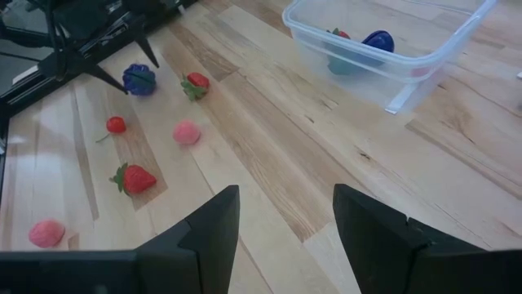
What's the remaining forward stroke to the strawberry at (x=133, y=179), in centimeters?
17.8 centimeters.
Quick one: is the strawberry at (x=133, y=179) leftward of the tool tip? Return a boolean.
True
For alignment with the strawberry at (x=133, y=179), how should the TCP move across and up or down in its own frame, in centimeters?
Left by 16.0 centimeters, then down by 8.5 centimeters.
